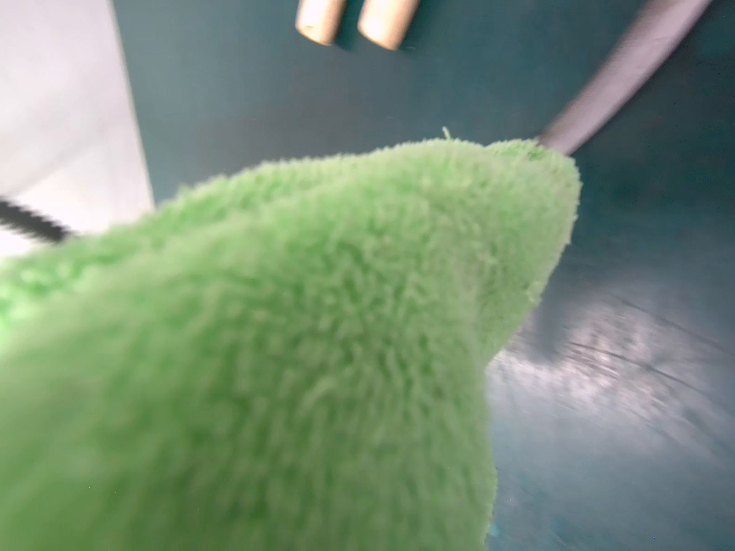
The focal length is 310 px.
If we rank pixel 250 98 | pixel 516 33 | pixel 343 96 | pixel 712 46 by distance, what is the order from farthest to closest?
pixel 250 98 > pixel 343 96 > pixel 516 33 > pixel 712 46

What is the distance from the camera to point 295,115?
26.4 centimetres

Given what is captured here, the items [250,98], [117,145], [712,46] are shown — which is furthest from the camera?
[117,145]

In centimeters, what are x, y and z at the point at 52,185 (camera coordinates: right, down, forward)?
(-54.7, -14.6, 52.6)

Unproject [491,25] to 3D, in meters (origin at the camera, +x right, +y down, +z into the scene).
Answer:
(0.062, -0.117, 0.154)

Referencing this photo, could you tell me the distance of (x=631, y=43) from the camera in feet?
0.406

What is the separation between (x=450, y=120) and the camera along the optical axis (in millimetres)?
178

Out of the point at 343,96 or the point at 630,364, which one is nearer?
the point at 630,364

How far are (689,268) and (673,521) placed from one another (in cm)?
11.8

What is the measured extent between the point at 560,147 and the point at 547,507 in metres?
0.198

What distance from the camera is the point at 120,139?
0.572m

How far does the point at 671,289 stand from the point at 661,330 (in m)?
0.018

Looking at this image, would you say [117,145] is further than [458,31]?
Yes

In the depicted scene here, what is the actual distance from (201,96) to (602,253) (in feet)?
1.398

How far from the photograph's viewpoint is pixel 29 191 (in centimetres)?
51.0

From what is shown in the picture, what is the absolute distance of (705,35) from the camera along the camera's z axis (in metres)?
0.111

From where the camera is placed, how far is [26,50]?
46.5 cm

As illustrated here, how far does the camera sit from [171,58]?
0.398 meters

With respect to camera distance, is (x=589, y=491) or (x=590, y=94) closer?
(x=590, y=94)

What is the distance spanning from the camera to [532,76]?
5.84 inches

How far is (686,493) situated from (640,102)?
16.7 cm

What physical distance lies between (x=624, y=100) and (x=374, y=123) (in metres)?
0.136

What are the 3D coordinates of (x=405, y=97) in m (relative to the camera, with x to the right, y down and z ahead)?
(0.024, -0.105, 0.193)
